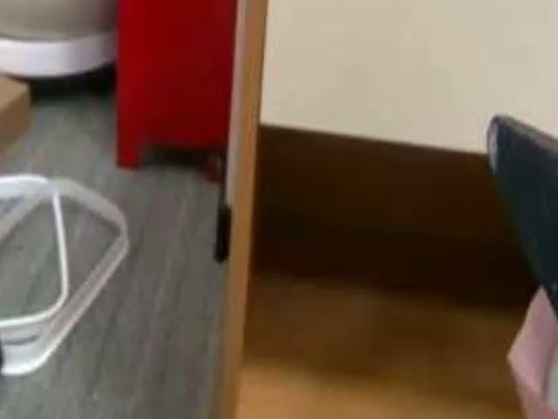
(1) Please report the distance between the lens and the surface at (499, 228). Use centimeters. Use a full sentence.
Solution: In this image, the depth of the surface at (499, 228) is roughly 78.3 cm.
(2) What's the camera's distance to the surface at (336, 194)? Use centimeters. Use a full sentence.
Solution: The z-distance from the camera to the surface at (336, 194) is 77.9 cm.
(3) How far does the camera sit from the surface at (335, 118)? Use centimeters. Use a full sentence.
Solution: The depth of the surface at (335, 118) is 41.9 cm.
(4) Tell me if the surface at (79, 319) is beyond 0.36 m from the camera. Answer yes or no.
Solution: Yes
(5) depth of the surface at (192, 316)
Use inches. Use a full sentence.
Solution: Relative to the camera, the surface at (192, 316) sits at a depth of 29.4 in.
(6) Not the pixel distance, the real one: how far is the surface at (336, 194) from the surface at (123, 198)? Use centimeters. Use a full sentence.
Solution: The 3D distance between the surface at (336, 194) and the surface at (123, 198) comes to 29.9 cm.
